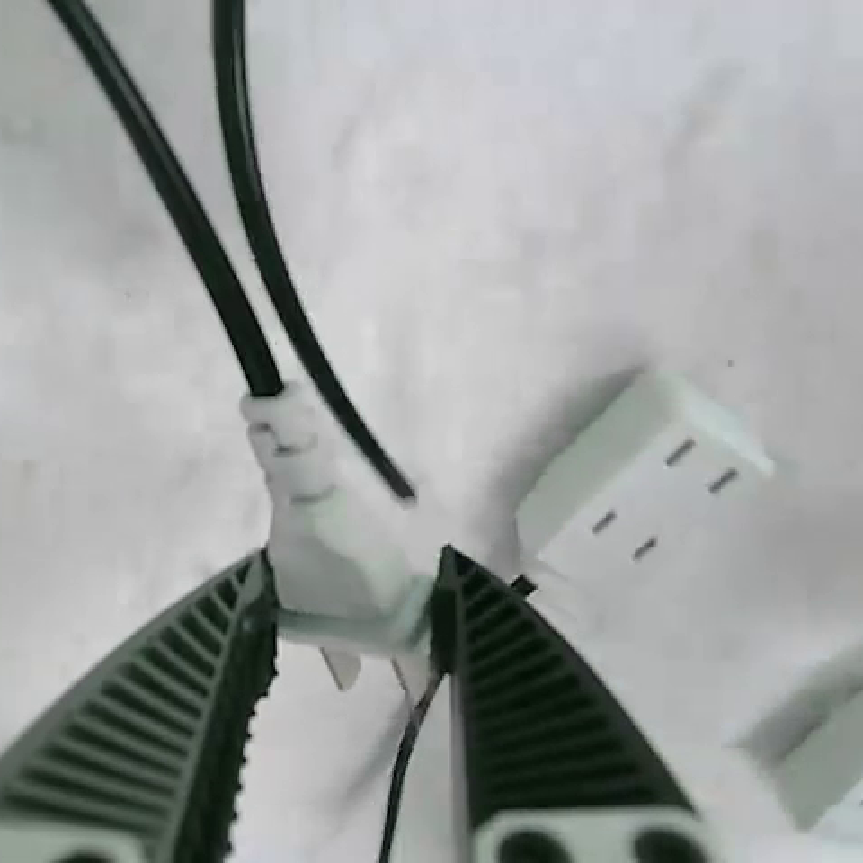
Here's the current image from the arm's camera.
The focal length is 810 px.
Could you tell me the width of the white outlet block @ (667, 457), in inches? ~1.2 in
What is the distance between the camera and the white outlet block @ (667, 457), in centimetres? ~16.7 cm
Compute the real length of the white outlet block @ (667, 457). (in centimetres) ~4.9 cm
